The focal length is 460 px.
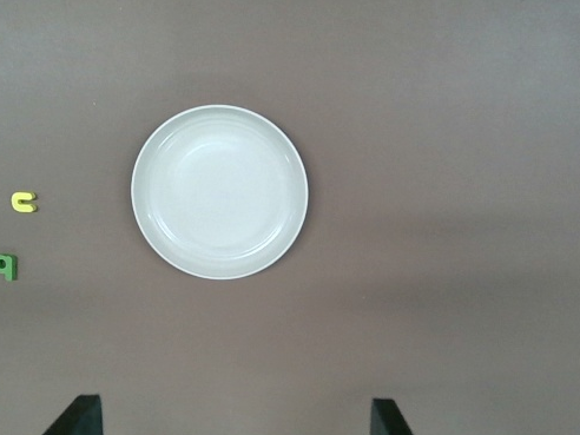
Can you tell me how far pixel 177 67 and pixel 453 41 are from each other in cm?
30.5

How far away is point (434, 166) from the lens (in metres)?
0.545

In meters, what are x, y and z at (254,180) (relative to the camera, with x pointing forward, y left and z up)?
(0.532, 0.042, 0.042)

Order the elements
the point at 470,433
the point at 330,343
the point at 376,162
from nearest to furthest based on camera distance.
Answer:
the point at 376,162, the point at 330,343, the point at 470,433

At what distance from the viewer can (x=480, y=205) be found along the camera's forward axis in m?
0.559

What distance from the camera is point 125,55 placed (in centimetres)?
49.9

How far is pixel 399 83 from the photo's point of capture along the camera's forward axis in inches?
20.62

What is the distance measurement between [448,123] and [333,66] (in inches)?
5.82

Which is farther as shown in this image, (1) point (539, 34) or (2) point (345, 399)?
(2) point (345, 399)

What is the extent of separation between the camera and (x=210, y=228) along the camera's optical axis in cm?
54.1

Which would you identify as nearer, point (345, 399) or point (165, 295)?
point (165, 295)

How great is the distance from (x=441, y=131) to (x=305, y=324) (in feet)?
0.932

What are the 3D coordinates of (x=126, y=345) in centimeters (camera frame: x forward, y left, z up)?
(56.9, 21.0, -16.5)

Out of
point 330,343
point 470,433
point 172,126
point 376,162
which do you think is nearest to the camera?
point 172,126

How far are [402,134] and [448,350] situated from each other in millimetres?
287

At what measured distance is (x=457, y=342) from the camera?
594 millimetres

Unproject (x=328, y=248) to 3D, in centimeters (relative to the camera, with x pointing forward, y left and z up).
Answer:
(55.8, -4.6, -3.8)

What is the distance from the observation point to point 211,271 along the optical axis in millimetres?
540

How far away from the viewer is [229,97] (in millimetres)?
515

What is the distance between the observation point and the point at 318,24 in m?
0.505

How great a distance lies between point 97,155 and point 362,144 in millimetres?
306

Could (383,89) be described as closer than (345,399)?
Yes

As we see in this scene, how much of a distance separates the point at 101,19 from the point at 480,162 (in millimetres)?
454
